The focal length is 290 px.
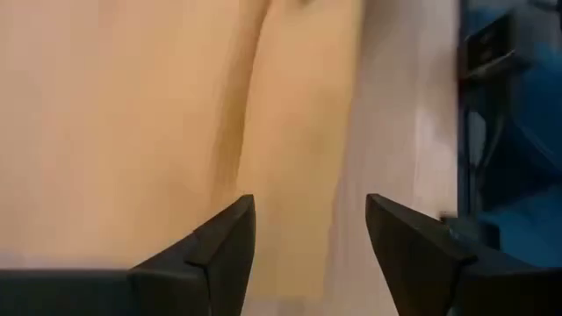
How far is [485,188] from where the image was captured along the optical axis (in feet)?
0.842

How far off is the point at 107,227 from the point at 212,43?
138 millimetres

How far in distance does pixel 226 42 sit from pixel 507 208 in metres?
0.276

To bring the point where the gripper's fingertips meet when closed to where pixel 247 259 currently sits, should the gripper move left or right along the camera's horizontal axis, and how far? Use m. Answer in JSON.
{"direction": "left", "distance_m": 0.021}

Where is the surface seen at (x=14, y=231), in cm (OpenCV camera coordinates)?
(-13.8, 3.6, 14.5)

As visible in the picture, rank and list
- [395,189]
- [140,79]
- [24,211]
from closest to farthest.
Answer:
1. [24,211]
2. [140,79]
3. [395,189]

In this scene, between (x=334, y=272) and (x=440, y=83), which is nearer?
(x=334, y=272)

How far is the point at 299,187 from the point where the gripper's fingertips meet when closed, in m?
0.086

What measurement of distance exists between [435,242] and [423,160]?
199 millimetres

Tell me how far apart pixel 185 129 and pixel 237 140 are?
0.112ft

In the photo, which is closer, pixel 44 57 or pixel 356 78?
pixel 44 57

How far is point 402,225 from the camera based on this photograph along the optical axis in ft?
0.256

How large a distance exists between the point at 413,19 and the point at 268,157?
0.690ft

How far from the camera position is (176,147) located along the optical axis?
180 mm

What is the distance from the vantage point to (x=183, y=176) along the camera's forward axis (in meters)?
0.177

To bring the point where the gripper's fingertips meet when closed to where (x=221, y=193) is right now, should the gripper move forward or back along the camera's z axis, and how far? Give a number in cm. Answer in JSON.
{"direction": "forward", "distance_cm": 7.2}

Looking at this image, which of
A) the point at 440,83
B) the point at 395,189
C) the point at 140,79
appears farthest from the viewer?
the point at 440,83

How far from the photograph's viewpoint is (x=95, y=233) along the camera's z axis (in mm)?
156

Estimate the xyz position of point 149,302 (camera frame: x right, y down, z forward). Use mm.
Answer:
(-19, 20, 40)

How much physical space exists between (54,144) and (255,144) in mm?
115

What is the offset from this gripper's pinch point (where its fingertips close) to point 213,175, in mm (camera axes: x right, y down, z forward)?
(-55, -10, 74)

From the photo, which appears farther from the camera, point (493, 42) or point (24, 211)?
point (493, 42)

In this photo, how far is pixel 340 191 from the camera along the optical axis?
0.694ft

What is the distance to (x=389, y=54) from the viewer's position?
25.6 centimetres

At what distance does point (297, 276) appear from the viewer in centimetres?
18.7

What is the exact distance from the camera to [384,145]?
0.767 feet

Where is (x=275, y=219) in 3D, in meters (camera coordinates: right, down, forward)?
(-0.005, 0.038, 0.187)
